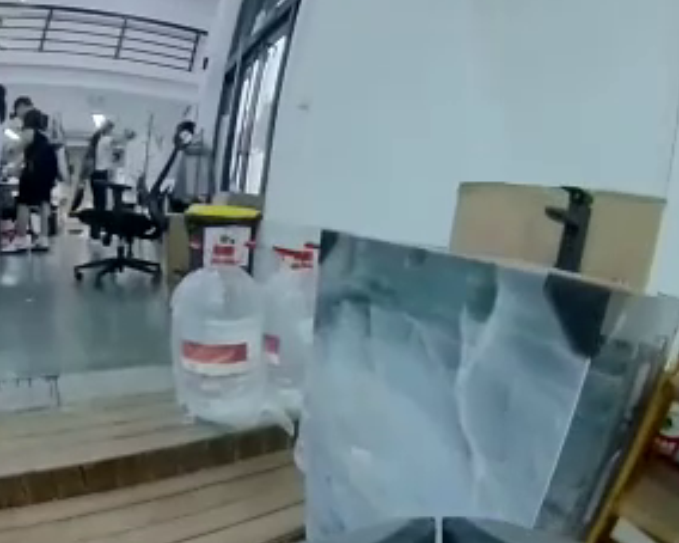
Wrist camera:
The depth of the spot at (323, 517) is 26 in.
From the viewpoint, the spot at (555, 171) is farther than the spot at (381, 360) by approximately 13 in.
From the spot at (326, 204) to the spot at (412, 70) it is 30 in.
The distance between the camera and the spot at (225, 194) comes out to 120 in.
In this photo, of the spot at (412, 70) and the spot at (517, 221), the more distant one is the spot at (412, 70).
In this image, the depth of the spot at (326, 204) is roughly 74 in.
